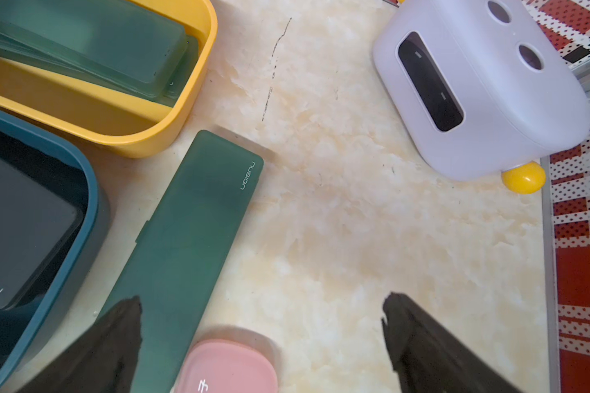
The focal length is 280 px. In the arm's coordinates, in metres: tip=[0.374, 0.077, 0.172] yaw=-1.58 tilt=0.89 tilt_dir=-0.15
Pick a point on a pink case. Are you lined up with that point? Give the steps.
Pink case: pixel (228, 375)
Going straight down, the gripper lands at: (229, 303)
Gap right in the picture ≈ 0.002 m
Gap up in the picture ≈ -0.049 m
Picture right, in the arm's axes = (cos(yaw), sin(yaw)) = (cos(-1.58), sin(-1.58)) = (-0.009, -1.000)
Picture up, in the arm's axes = (-sin(yaw), cos(yaw)) = (1.000, -0.009)
Move = gap right × picture right + gap up × picture up = 0.002 × (-0.009, -1.000) + (-0.049) × (1.000, -0.009) = (-0.049, -0.002) m
Target = tip + move = (0.374, 0.077) + (-0.049, -0.002) = (0.325, 0.075) m
Length of the move = √((-0.049)² + (-0.002)²) = 0.049 m
Lined up (within 0.02 m)? 0.049 ≥ 0.02, so no
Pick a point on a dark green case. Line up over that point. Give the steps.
Dark green case: pixel (185, 239)
Going straight down, the gripper lands at: (229, 303)
Gap right in the picture ≈ -0.040 m
Gap up in the picture ≈ 0.046 m
Picture right, in the arm's axes = (cos(yaw), sin(yaw)) = (cos(-1.58), sin(-1.58)) = (-0.009, -1.000)
Picture up, in the arm's axes = (-sin(yaw), cos(yaw)) = (1.000, -0.009)
Move = gap right × picture right + gap up × picture up = -0.040 × (-0.009, -1.000) + 0.046 × (1.000, -0.009) = (0.046, 0.040) m
Target = tip + move = (0.374, 0.077) + (0.046, 0.040) = (0.420, 0.117) m
Length of the move = √(0.046² + 0.040²) = 0.061 m
Lined up already (within 0.02 m)? 0.061 ≥ 0.02, so no
